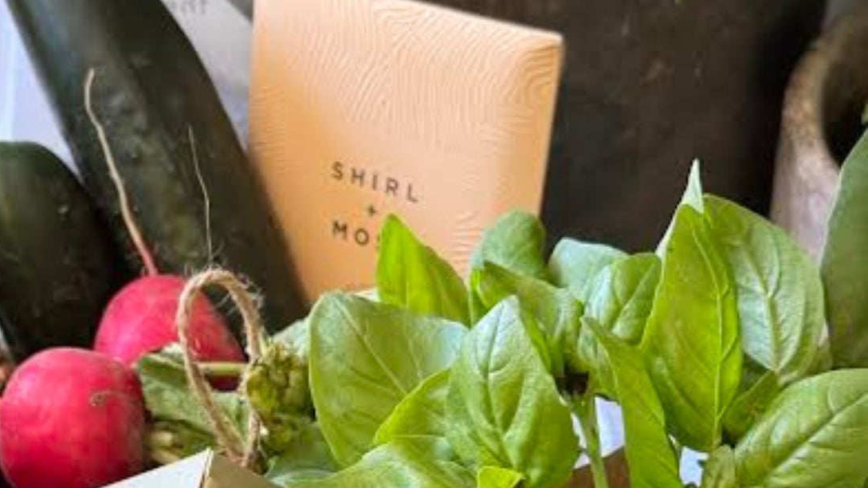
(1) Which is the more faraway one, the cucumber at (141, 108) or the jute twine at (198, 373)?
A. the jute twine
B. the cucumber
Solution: B
